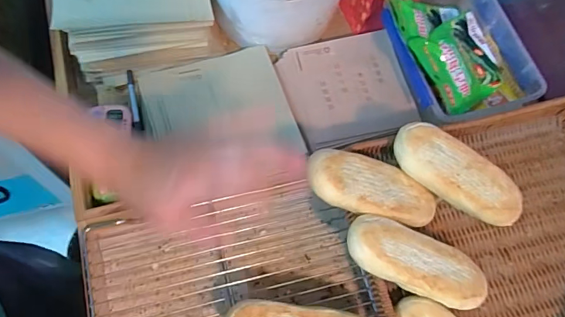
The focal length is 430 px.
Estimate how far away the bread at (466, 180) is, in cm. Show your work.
Edge pixels: (397, 134), (520, 216)
True size ≈ 15.9 cm
Apparent size = √((520 - 397)² + (216 - 134)²) = 148 px
Depth = focal length · true size / apparent size = 430 · 15.9 / 148 = 46.2 cm
